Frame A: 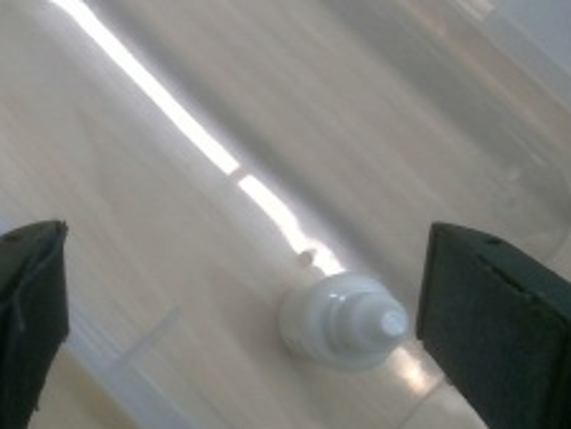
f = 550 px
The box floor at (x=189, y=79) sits 23.2 centimetres from the camera.
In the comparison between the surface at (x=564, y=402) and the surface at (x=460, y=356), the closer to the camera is the surface at (x=564, y=402).
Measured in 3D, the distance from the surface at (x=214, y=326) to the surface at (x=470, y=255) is 14.1 centimetres.
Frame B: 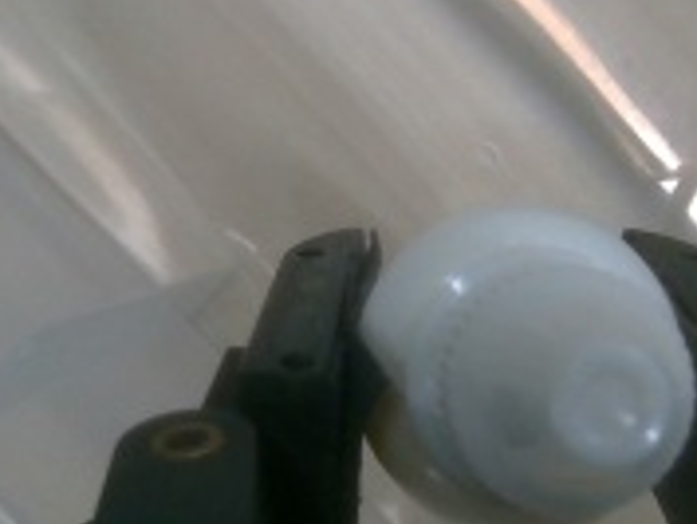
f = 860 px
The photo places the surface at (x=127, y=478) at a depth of 6.7 centimetres.
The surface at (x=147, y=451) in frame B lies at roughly 7.1 centimetres from the camera.
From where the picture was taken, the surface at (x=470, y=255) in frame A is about 9.5 centimetres away.
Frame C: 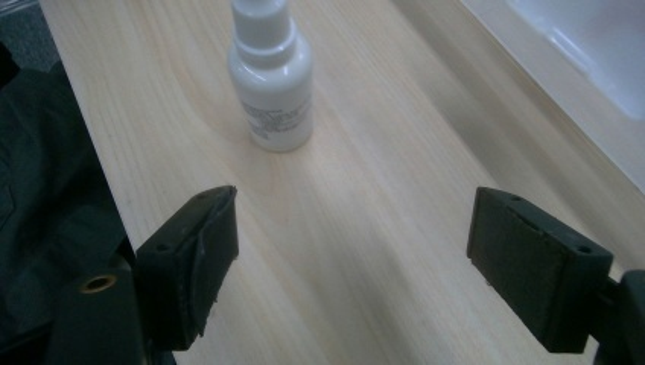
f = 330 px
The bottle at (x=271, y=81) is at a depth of 11.2 centimetres.
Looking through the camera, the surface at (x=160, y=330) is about 6.5 centimetres away.
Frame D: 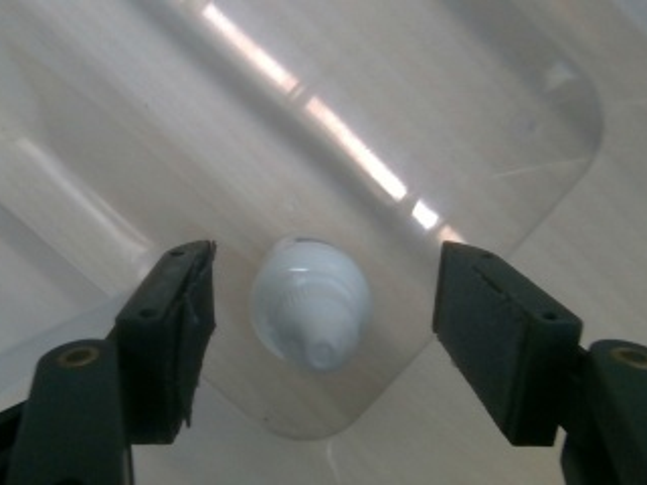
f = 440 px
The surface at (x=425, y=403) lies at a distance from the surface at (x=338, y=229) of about 7.5 centimetres.
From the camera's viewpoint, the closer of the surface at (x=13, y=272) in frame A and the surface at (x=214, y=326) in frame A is the surface at (x=13, y=272) in frame A.
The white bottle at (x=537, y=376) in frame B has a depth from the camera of 7.1 centimetres.
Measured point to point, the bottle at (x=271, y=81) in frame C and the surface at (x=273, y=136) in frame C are 3.4 centimetres apart.
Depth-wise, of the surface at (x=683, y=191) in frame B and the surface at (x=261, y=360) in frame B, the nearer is the surface at (x=261, y=360) in frame B.
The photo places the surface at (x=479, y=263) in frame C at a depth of 9.6 centimetres.
